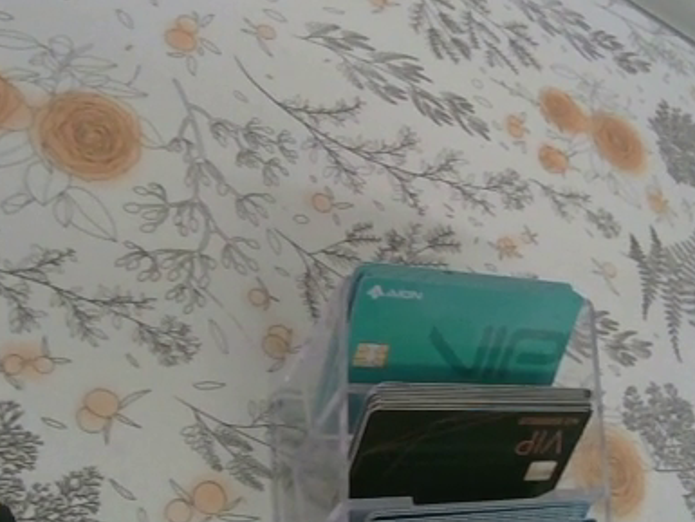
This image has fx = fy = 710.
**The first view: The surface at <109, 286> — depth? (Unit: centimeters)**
Approximately 25.4 centimeters

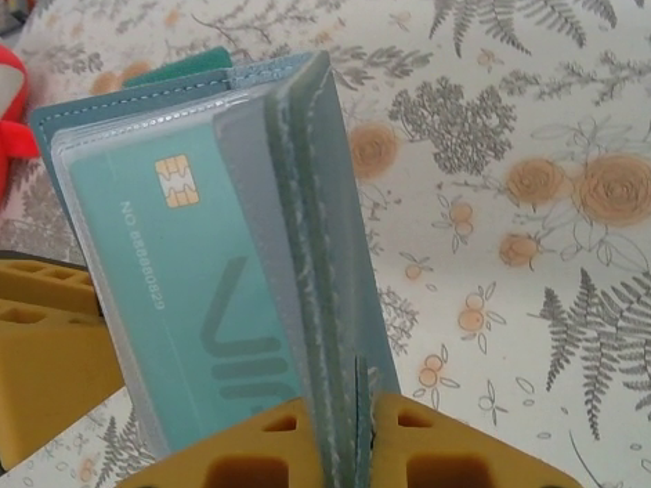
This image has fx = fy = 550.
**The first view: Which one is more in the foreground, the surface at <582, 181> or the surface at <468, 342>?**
The surface at <468, 342>

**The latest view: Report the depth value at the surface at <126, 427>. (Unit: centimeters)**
Approximately 36.3 centimeters

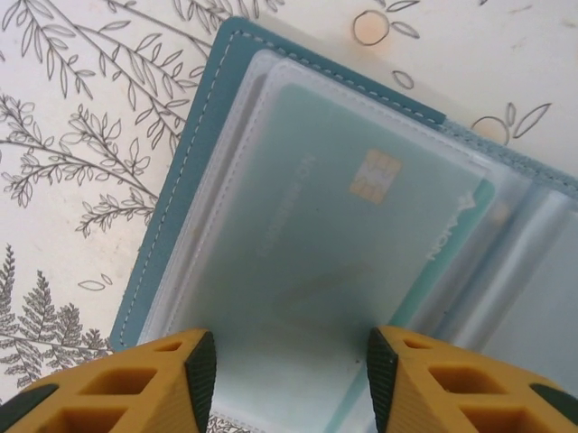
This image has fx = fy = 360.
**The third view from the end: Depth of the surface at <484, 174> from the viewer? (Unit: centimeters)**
Approximately 35.7 centimeters

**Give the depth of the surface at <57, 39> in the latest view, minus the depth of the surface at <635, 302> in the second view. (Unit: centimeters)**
-15.1 centimeters

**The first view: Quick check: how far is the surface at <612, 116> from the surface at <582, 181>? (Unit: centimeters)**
Approximately 6.3 centimeters

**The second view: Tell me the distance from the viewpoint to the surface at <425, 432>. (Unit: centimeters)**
Approximately 7.7 centimeters

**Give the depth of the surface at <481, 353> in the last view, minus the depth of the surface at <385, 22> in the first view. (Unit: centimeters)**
-27.2 centimeters

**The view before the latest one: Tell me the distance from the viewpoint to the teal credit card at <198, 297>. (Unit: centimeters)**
Approximately 13.0 centimeters

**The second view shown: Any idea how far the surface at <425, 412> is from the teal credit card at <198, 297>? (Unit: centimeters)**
Approximately 6.6 centimeters

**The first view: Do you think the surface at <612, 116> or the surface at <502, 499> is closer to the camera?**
The surface at <502, 499>

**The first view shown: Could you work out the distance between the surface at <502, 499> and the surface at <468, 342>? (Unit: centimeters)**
Approximately 5.9 centimeters

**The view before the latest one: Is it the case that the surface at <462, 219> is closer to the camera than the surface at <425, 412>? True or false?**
False

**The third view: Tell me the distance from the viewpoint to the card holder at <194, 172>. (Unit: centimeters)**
Approximately 9.7 centimeters

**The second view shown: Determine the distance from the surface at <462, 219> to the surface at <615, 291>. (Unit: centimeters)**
Approximately 8.6 centimeters

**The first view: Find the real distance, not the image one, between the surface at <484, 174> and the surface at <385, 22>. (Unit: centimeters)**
Approximately 9.5 centimeters

